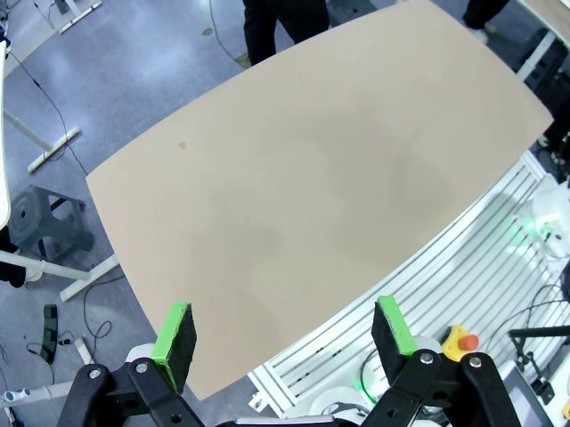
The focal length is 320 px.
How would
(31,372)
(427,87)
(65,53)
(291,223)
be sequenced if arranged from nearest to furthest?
(291,223)
(427,87)
(31,372)
(65,53)

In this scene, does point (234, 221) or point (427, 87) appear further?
point (427, 87)

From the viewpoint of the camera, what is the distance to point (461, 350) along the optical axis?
61.2cm

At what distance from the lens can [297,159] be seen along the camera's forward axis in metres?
0.690

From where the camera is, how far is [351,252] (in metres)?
0.627

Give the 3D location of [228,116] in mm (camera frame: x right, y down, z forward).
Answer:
(-129, -246, 733)

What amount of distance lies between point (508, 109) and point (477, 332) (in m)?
0.606

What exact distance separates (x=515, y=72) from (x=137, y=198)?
252.8 cm

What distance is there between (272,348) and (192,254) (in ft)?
0.806

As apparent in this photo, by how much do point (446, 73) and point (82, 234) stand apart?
5.896 ft

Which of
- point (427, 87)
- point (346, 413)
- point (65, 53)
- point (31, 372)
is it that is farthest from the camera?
point (65, 53)

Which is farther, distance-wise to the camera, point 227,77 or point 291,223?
point 227,77

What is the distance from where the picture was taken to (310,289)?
61.2 centimetres

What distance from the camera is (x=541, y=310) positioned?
68.3 centimetres

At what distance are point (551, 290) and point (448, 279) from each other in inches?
14.85

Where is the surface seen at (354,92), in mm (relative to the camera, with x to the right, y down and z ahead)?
(172, -311, 732)

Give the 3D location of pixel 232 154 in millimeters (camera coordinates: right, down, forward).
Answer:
(-113, -148, 704)

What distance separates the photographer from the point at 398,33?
2.596 ft

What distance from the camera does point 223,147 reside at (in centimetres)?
71.1

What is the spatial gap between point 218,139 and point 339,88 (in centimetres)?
31.7

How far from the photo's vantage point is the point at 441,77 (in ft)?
2.422

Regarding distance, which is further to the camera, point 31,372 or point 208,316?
point 31,372

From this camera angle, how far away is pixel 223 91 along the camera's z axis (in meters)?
0.757
